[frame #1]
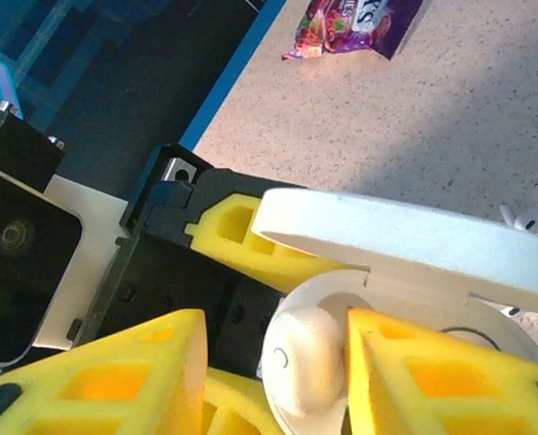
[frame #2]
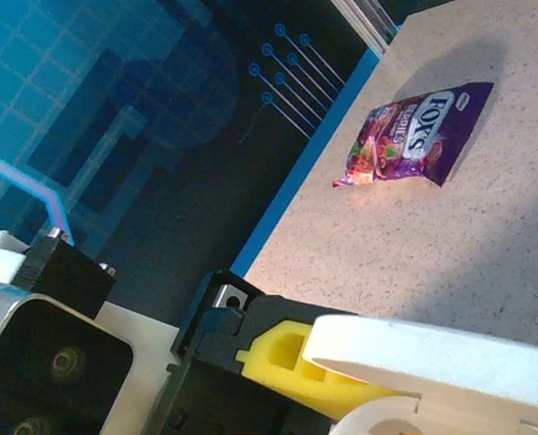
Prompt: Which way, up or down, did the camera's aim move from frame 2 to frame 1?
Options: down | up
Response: down

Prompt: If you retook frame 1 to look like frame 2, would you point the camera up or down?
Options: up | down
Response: up

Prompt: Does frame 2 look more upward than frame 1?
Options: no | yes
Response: yes

